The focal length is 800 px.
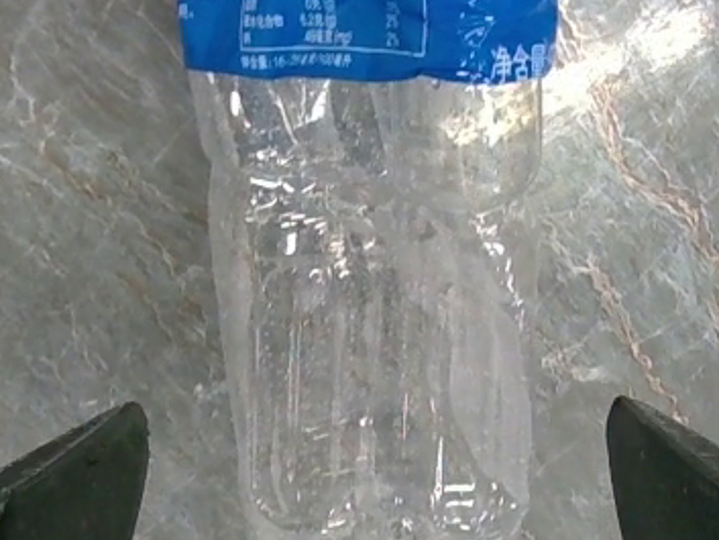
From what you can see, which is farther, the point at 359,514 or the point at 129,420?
the point at 359,514

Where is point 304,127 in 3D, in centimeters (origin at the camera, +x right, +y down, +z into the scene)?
(-1.0, -2.5, 14.5)

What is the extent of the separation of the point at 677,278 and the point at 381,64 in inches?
4.80

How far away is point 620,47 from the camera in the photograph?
0.631 feet

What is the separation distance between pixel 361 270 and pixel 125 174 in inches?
2.75

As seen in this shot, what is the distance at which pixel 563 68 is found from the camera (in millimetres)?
192

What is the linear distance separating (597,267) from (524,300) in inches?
0.85

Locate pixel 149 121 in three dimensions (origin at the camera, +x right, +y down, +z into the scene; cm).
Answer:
(-4.8, -3.4, 18.6)

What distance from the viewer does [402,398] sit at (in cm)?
15.8

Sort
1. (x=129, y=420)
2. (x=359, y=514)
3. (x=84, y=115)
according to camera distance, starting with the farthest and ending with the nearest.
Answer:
(x=84, y=115) → (x=359, y=514) → (x=129, y=420)

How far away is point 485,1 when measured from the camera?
0.125 m

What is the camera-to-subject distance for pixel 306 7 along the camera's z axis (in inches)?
5.33

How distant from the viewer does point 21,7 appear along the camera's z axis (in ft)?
0.575

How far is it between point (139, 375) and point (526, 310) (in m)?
0.103

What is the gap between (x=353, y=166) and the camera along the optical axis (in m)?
0.145

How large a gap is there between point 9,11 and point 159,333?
0.080 metres

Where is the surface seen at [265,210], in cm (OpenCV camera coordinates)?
(-1.8, -1.1, 15.4)

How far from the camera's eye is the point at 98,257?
19.5 cm

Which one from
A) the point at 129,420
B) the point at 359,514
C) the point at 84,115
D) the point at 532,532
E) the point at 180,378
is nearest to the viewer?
the point at 129,420

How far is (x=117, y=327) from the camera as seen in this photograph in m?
0.201

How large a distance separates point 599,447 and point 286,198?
132 mm

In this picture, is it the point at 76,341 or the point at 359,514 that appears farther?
the point at 76,341
